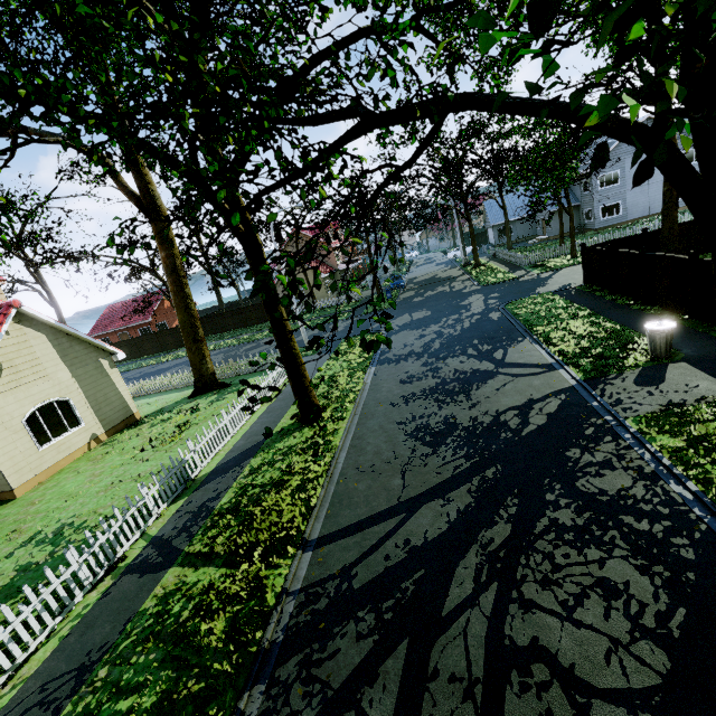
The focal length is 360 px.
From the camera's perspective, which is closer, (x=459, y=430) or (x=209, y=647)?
(x=209, y=647)

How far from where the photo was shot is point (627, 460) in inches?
281

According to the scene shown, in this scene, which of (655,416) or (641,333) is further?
(641,333)

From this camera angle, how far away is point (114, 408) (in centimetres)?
1698

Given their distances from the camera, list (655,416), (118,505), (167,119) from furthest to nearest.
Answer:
(118,505)
(655,416)
(167,119)

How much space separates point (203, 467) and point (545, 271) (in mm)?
26704

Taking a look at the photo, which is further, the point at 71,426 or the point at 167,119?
the point at 71,426

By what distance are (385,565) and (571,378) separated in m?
8.06

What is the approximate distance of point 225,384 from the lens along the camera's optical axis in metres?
19.6

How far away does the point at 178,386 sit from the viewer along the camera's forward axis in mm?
22547

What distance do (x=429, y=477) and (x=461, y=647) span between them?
143 inches

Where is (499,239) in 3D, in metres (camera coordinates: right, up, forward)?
(19.51, 16.27, 49.34)

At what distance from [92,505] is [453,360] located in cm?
1327

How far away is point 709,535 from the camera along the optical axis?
17.5 feet

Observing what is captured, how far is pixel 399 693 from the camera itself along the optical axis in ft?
14.7

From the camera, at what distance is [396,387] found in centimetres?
1367

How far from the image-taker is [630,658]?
13.8 ft

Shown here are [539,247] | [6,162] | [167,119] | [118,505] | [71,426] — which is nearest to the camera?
[167,119]

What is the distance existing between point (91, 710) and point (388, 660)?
4.41 meters

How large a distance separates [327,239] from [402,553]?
552cm

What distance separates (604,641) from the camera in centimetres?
441

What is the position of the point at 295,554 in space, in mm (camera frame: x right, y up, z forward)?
(-1224, -3871, 7059)

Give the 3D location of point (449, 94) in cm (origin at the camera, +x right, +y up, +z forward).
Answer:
(131, 378, 514)
